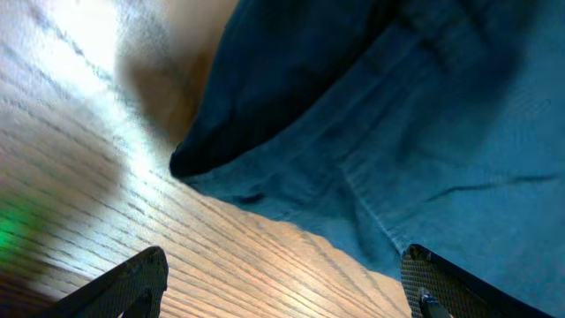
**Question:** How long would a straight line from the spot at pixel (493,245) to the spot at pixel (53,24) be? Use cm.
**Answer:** 24.9 centimeters

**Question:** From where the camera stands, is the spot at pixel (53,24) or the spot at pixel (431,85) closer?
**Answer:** The spot at pixel (53,24)

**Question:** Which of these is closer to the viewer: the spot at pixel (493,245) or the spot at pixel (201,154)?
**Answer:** The spot at pixel (201,154)

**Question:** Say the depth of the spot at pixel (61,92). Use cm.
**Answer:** 8.7 centimeters

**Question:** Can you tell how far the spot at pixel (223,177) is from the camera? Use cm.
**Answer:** 11.1 centimeters

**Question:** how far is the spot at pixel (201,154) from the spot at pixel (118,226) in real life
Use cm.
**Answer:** 5.0 centimeters

